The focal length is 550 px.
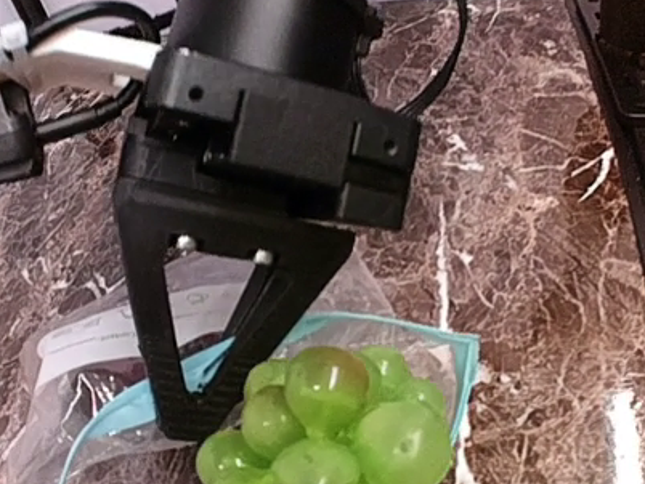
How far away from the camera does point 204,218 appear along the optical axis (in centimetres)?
13.6

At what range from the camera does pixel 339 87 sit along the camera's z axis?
0.145 metres

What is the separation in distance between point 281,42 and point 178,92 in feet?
0.129

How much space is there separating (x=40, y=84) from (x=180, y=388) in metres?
0.094

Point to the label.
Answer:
[106,340]

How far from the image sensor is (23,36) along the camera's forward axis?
10.8cm

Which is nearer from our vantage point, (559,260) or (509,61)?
(559,260)

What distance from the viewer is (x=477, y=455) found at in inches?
9.00

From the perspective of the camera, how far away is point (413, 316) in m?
0.287

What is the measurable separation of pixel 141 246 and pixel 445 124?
301 millimetres

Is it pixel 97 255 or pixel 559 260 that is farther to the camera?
pixel 97 255

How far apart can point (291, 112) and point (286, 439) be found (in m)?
0.068

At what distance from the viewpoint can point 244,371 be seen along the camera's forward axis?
15.7 cm

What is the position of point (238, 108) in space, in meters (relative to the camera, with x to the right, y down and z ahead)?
(-0.017, -0.028, 0.111)

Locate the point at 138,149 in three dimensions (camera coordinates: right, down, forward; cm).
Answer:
(-4.5, -2.3, 12.9)

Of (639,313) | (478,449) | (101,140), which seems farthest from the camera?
(101,140)

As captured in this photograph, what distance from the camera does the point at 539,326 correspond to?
0.264 m

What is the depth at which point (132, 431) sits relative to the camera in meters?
0.161
